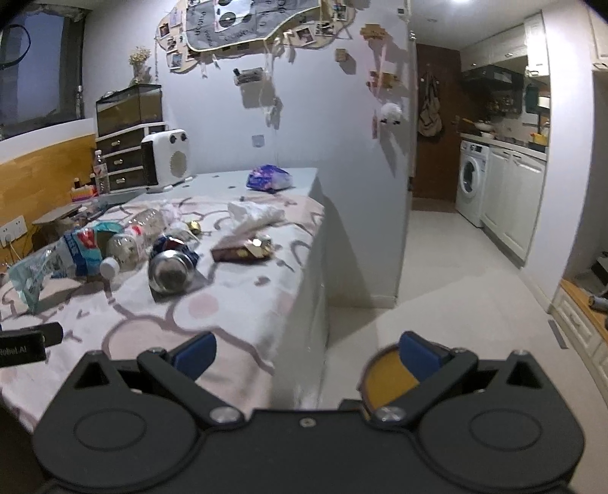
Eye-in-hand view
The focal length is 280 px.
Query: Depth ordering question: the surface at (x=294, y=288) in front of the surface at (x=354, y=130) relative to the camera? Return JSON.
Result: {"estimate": true}
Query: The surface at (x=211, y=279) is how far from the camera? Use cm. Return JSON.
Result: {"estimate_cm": 39.7}
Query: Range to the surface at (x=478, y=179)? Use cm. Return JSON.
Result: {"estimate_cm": 233.9}
